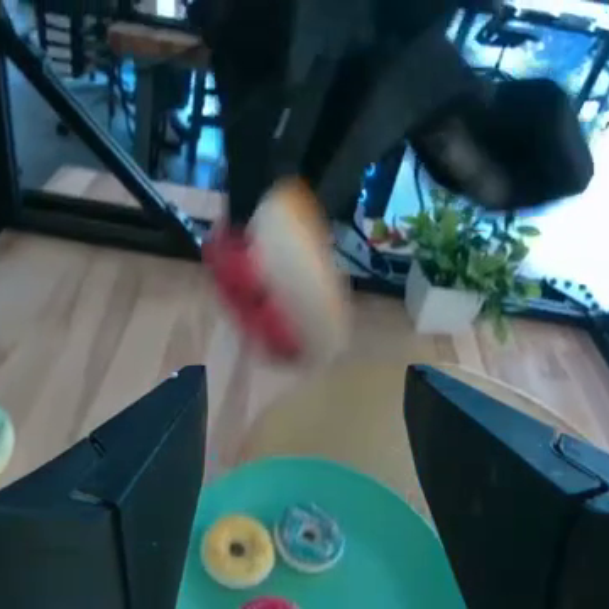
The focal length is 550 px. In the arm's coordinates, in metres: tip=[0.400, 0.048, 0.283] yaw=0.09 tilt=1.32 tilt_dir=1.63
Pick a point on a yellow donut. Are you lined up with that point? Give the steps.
Yellow donut: pixel (237, 545)
Where the gripper would land if it went straight down: below the picture
Error right in the picture ≈ 0.001 m
Error up in the picture ≈ 0.131 m
Picture right, in the arm's axes = (cos(yaw), sin(yaw)) = (cos(0.09), sin(0.09)) = (0.996, 0.090)
Picture up, in the arm's axes = (-sin(yaw), cos(yaw)) = (-0.090, 0.996)
Move = error right × picture right + error up × picture up = 0.001 × (0.996, 0.090) + 0.131 × (-0.090, 0.996) = (-0.011, 0.131) m
Goal = tip + move = (0.400, 0.048) + (-0.011, 0.131) = (0.389, 0.179) m
Length of the move = √((-0.011)² + 0.131²) = 0.131 m
Lined up (within 0.02 m)? 0.131 ≥ 0.02, so no
